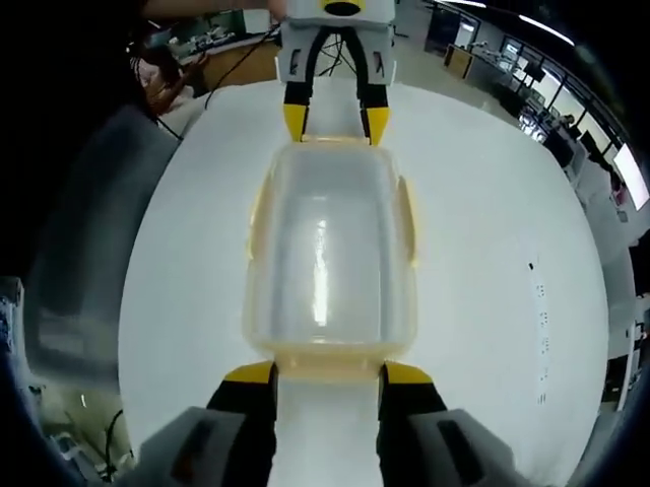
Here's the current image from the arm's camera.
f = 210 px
distance between the surface at (241, 306) and the surface at (255, 308): 1.6 cm
nearest pick (the surface at (171, 394), the surface at (500, 283)): The surface at (171, 394)
the surface at (241, 306) depth from viewpoint: 19.3 cm
the surface at (286, 395) observed depth: 16.4 cm
closer one (the surface at (469, 148), the surface at (354, 418)): The surface at (354, 418)
lens-to-surface at (255, 308) distance: 19.0 cm
